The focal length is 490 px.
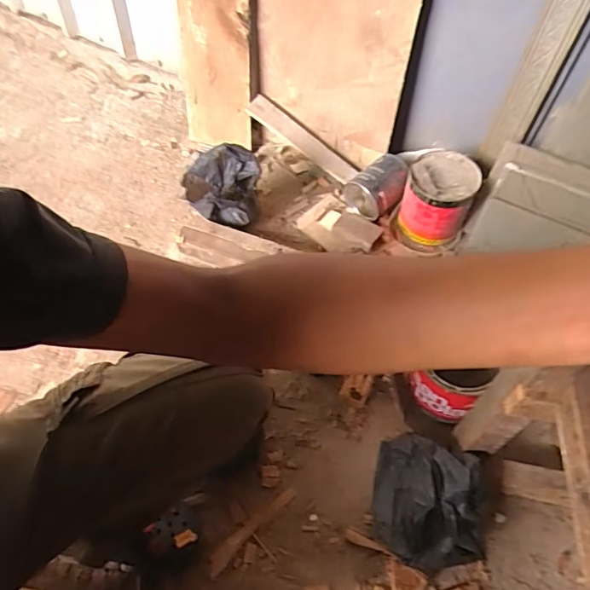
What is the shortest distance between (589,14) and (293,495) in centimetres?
98.8

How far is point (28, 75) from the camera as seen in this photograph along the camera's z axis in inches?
59.66

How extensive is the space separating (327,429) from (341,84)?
779mm

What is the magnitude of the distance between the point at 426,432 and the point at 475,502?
0.166 meters

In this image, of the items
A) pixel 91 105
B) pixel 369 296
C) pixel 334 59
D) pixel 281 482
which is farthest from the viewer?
pixel 91 105

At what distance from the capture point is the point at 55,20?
1.605 metres

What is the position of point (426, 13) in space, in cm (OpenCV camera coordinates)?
(25.7, -54.9, 95.9)

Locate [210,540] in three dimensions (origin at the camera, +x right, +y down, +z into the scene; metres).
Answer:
(-0.136, 0.395, 0.790)

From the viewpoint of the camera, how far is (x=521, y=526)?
0.828m

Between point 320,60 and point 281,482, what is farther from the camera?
point 320,60

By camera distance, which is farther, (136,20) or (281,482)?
(136,20)

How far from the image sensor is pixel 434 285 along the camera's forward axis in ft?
0.922

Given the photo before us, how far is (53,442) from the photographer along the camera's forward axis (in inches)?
17.91

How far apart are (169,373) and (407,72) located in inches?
34.86

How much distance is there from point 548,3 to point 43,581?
1.316 metres

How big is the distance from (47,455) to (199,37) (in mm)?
1006

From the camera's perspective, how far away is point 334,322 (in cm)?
30.5

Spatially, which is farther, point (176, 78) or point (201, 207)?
point (176, 78)

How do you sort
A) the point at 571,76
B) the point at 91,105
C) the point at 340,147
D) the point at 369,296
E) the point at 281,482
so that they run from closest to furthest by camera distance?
the point at 369,296
the point at 281,482
the point at 571,76
the point at 340,147
the point at 91,105

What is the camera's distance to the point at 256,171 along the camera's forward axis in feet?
3.360

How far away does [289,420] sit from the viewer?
35.82 inches

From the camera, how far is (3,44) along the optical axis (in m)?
1.614

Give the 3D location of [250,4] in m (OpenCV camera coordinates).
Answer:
(-0.099, -0.644, 1.092)
